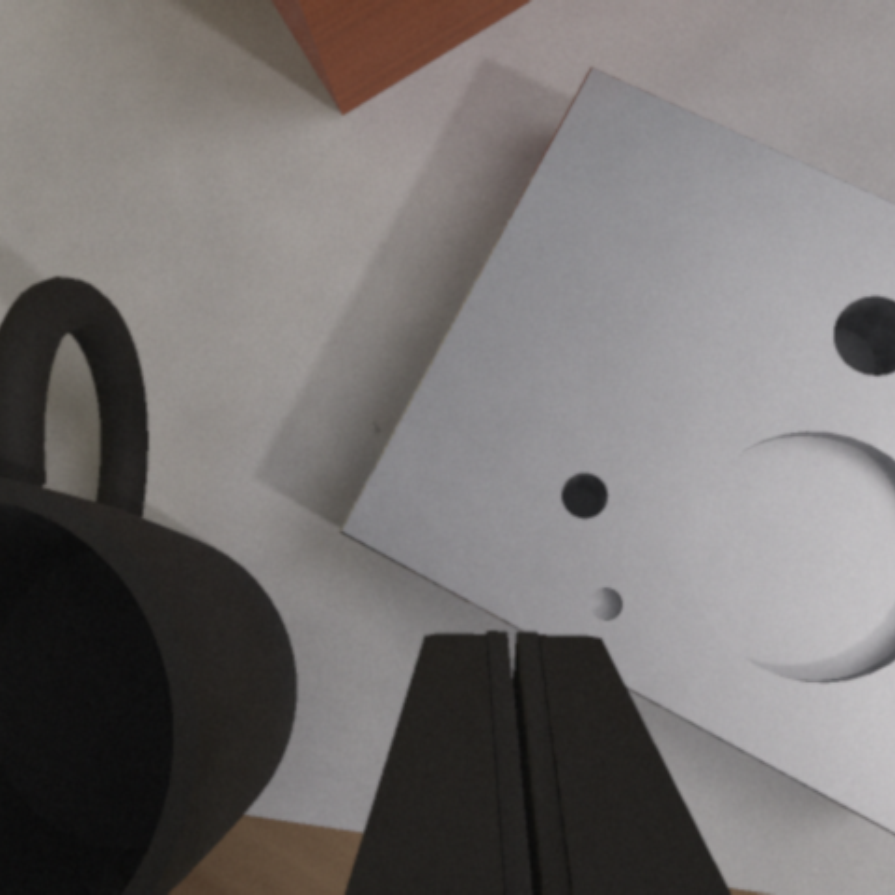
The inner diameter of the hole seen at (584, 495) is 1 cm.
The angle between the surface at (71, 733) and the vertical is 90 degrees.
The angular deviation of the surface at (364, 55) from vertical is 0 degrees.
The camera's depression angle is 81 degrees.
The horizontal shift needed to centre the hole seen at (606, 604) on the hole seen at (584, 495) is 2 cm.
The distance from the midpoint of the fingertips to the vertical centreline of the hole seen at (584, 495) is 3 cm.
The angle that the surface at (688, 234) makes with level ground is 0 degrees.
